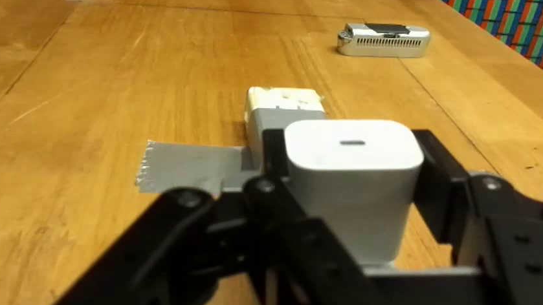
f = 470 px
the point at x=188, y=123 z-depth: 11.9 inches
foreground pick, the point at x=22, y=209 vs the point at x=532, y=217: The point at x=532, y=217
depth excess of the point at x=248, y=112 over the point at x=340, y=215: 4.9 inches
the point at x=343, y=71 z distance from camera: 15.9 inches
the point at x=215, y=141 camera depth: 11.3 inches
